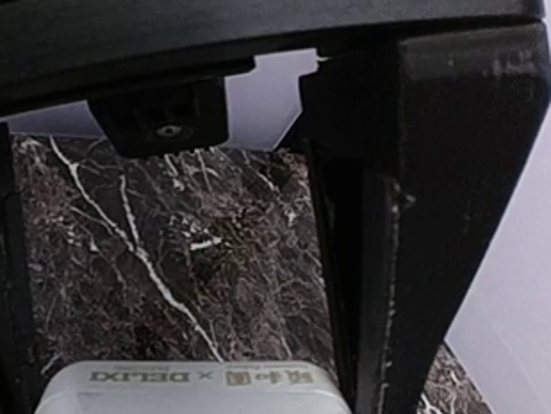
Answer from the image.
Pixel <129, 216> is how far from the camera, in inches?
About 19.1 in.
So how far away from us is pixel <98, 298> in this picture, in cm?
About 40.2 cm.
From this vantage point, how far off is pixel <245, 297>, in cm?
About 49.3 cm.
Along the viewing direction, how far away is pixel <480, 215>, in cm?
About 7.2 cm.
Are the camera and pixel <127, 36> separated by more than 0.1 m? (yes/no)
No.
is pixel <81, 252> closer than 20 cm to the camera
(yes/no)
No.
